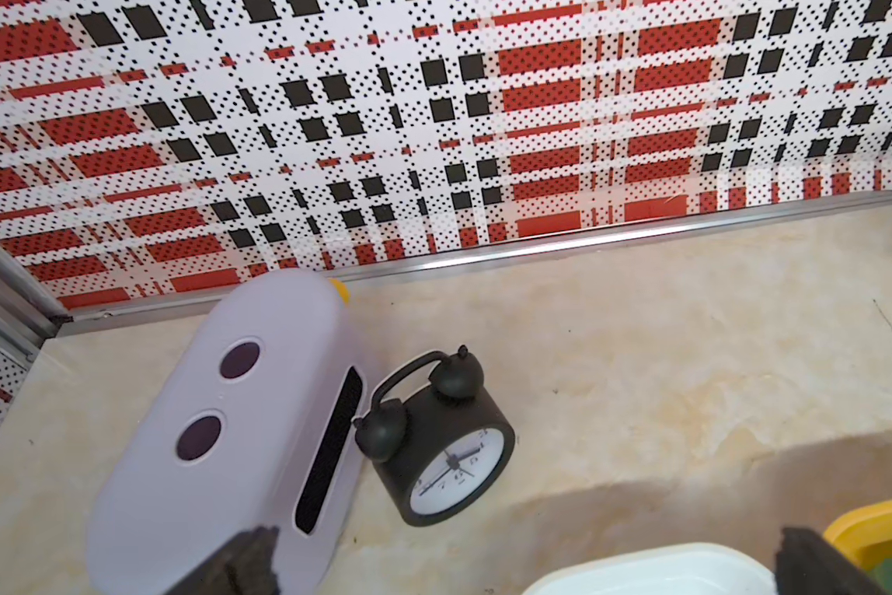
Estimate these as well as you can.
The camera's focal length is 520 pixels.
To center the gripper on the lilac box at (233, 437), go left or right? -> Left.
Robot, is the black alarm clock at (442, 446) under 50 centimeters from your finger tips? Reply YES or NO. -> YES.
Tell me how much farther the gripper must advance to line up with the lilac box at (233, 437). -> 0.159 meters.
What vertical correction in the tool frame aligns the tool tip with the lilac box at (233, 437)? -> Down: 0.128 meters.
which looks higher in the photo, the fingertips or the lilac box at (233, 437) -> The lilac box at (233, 437).
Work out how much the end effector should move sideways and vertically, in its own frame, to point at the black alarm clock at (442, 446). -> Left: 0.046 meters; down: 0.146 meters.
